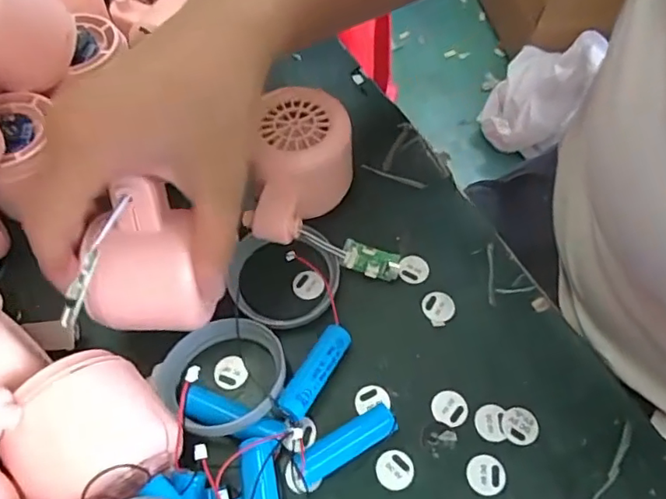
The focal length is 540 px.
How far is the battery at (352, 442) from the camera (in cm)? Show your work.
Endpoints: (299, 475), (391, 412)
Actual size ≈ 5.1 cm
Size in pixels = √((391 − 299)² + (475 − 412)²) = 112 px
Distance = focal length × actual size / size in pixels = 540 × 5.1 / 112 = 24.6 cm
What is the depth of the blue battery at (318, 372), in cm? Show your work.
Endpoints: (343, 327), (286, 415)
Actual size ≈ 5.0 cm
Size in pixels = √((343 − 286)² + (415 − 327)²) = 105 px
Distance = focal length × actual size / size in pixels = 540 × 5.0 / 105 = 25.7 cm
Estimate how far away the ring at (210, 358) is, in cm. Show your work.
Endpoints: (171, 412), (275, 334)
Actual size ≈ 6.2 cm
Size in pixels = √((275 − 171)² + (412 − 334)²) = 130 px
Distance = focal length × actual size / size in pixels = 540 × 6.2 / 130 = 25.8 cm
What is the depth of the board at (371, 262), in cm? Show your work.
Endpoints: (342, 248), (399, 267)
Actual size ≈ 3.2 cm
Size in pixels = √((399 − 342)² + (267 − 248)²) = 60 px
Distance = focal length × actual size / size in pixels = 540 × 3.2 / 60 = 28.8 cm
